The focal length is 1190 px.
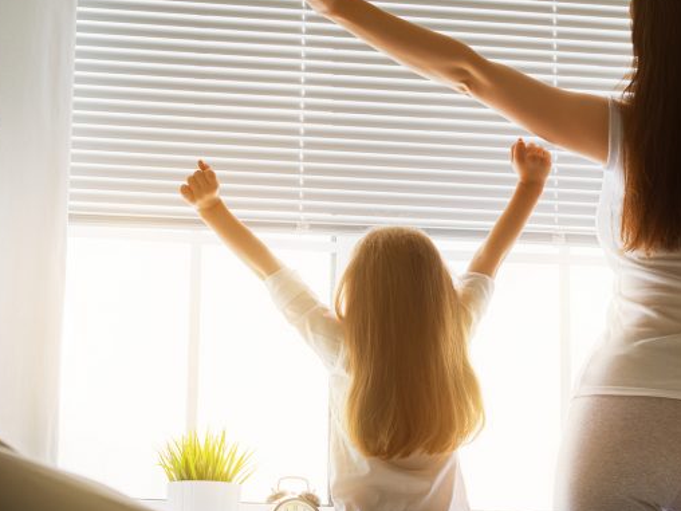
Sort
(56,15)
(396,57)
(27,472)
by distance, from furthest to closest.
(56,15) > (396,57) > (27,472)

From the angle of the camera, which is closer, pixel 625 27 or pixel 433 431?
pixel 433 431

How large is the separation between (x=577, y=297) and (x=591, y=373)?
1.00 meters

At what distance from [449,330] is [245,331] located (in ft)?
2.23

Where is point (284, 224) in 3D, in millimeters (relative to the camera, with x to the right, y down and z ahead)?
(-124, -69, 2646)

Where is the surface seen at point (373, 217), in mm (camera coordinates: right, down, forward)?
(74, -84, 2674)

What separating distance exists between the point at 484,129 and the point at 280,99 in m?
0.47

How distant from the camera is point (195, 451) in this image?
2.54m

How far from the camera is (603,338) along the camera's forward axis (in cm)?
193

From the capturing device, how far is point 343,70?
8.96 ft

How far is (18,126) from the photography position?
243cm

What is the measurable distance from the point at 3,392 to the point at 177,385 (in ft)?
1.69

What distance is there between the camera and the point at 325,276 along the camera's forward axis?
9.19 feet

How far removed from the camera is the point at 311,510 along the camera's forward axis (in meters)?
2.56

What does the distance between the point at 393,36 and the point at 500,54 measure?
0.77m

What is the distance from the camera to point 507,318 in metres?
2.84

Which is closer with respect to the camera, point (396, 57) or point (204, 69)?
point (396, 57)

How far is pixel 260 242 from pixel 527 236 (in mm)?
643

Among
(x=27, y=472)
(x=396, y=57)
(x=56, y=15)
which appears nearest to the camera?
(x=27, y=472)

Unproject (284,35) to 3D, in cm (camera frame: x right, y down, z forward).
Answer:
(-13, -50, 271)

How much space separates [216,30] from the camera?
8.91 feet

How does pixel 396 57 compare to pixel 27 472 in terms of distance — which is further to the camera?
pixel 396 57

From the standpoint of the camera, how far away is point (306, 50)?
2.71 meters
